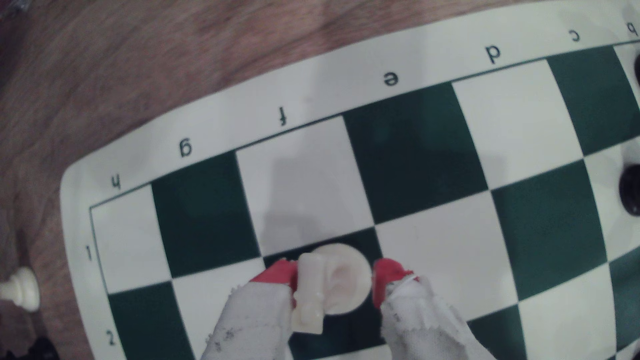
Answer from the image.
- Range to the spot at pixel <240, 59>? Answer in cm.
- Estimated at 13.9 centimeters.
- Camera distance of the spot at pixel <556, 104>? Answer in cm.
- It's 11.8 centimeters away.
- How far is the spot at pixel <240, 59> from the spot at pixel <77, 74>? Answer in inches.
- Somewhere around 3.8 inches.
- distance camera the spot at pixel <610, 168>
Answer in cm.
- Somewhere near 11.2 centimeters.
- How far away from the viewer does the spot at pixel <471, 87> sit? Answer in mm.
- About 124 millimeters.
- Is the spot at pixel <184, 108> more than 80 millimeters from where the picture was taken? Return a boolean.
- true
